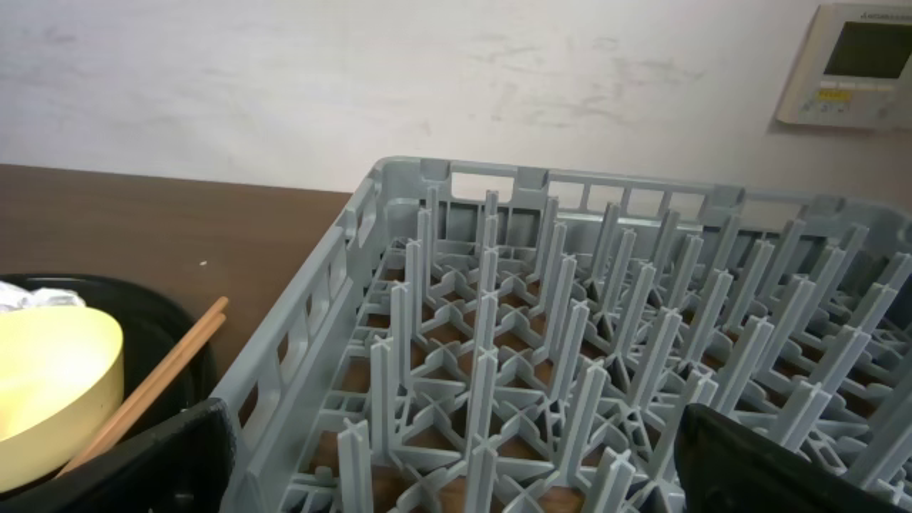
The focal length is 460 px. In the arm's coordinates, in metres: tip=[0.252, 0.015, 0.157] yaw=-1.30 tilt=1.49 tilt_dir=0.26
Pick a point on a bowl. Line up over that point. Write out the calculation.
Bowl: at (50, 371)
Where the gripper would land: below the image
Gap right in the image ~ -0.257 m
Gap up in the image ~ 0.159 m
Image right, in the arm's axes = (cos(yaw), sin(yaw)) = (cos(-1.30), sin(-1.30)) = (0.267, -0.964)
Image up, in the arm's axes = (-sin(yaw), cos(yaw)) = (0.964, 0.267)
Move = gap right * image right + gap up * image up = -0.257 * (0.267, -0.964) + 0.159 * (0.964, 0.267) = (0.085, 0.290) m
Target = tip + move = (0.252, 0.015) + (0.085, 0.290) = (0.337, 0.305) m
Distance to move = sqrt(0.085**2 + 0.290**2) = 0.302 m
Lined up before moving (within 0.02 m)? 0.302 >= 0.02, so no
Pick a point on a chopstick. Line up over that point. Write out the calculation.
Chopstick: at (157, 371)
Where the gripper would land: below the image
Gap right in the image ~ -0.181 m
Gap up in the image ~ 0.154 m
Image right, in the arm's axes = (cos(yaw), sin(yaw)) = (cos(-1.30), sin(-1.30)) = (0.267, -0.964)
Image up, in the arm's axes = (-sin(yaw), cos(yaw)) = (0.964, 0.267)
Move = gap right * image right + gap up * image up = -0.181 * (0.267, -0.964) + 0.154 * (0.964, 0.267) = (0.100, 0.216) m
Target = tip + move = (0.252, 0.015) + (0.100, 0.216) = (0.352, 0.231) m
Distance to move = sqrt(0.100**2 + 0.216**2) = 0.238 m
Lined up before moving (within 0.02 m)? 0.238 >= 0.02, so no
